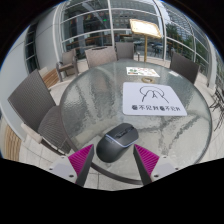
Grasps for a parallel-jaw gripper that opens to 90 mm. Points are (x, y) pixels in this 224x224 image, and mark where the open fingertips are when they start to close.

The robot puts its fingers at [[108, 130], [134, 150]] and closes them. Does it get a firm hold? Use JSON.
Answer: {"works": true}

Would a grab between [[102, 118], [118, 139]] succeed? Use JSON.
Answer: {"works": false, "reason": "finger_hits_object"}

